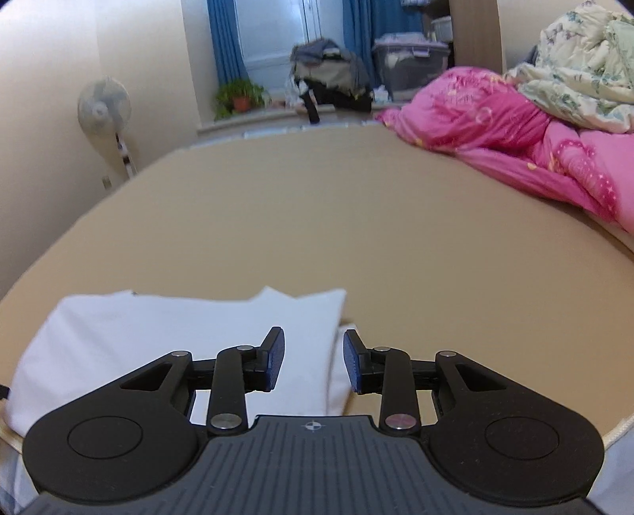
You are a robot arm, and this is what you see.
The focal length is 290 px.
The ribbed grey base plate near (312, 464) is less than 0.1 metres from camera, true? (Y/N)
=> Y
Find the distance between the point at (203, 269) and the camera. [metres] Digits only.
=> 0.483
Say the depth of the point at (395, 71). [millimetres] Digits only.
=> 1722
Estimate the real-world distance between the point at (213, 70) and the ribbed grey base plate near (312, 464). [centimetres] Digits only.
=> 278.4
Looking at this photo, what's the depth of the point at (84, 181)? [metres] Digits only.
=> 1.601
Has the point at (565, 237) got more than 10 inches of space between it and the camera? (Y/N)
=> Y
